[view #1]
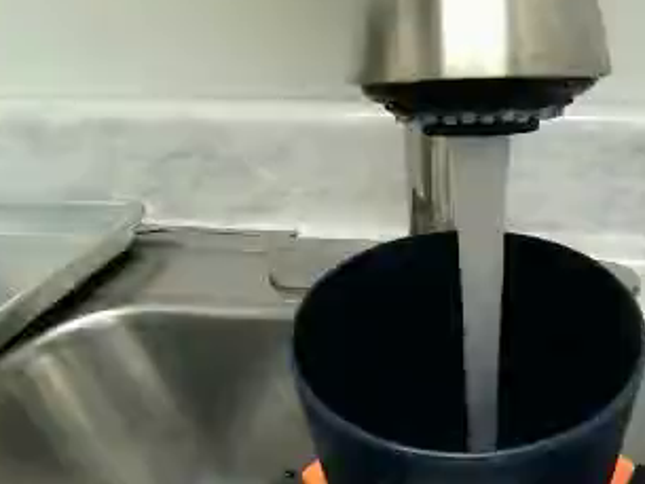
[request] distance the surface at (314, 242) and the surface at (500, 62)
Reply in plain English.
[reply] About 34.0 centimeters, straight-line.
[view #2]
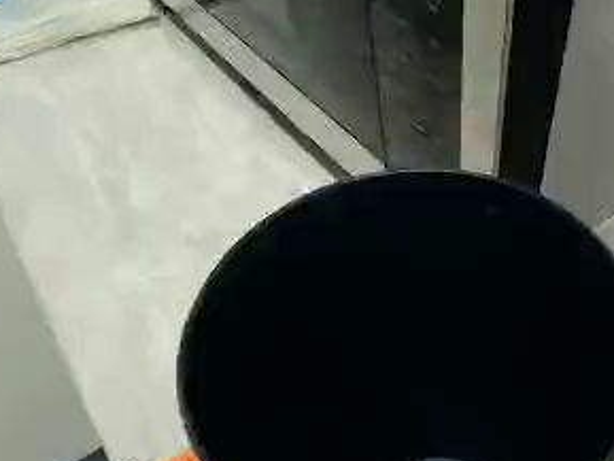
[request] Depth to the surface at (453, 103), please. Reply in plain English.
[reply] That's 20.2 centimeters.
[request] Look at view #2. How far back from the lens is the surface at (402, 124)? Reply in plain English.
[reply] I'd estimate 25.1 centimeters.
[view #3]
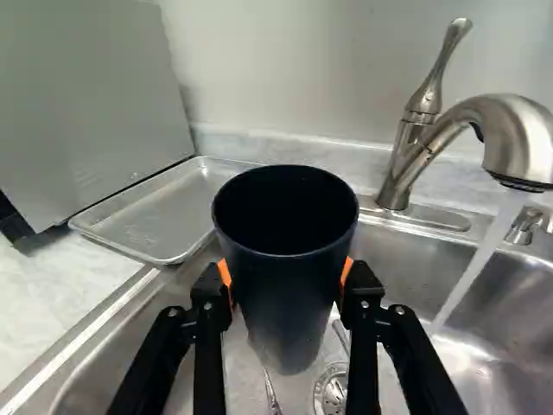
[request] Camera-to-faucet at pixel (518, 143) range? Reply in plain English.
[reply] Its depth is about 12.9 centimeters.
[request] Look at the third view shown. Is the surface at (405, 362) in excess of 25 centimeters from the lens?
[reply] No
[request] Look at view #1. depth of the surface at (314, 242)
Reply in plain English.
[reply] Roughly 42.7 centimeters.
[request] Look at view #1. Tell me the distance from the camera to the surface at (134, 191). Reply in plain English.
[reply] I'd say 50.2 centimeters.
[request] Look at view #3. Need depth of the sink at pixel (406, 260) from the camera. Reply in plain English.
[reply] About 36.0 centimeters from the camera.
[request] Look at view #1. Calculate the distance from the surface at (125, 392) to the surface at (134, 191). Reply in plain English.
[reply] Estimated: 18.2 centimeters.
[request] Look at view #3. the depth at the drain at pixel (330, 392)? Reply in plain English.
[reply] That's 34.4 centimeters.
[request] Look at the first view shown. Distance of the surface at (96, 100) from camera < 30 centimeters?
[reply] No
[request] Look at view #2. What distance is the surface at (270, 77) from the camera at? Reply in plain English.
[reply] Somewhere near 39.9 centimeters.
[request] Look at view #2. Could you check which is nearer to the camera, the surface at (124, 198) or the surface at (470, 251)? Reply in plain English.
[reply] the surface at (470, 251)
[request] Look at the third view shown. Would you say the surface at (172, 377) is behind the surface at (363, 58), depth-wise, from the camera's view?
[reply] No
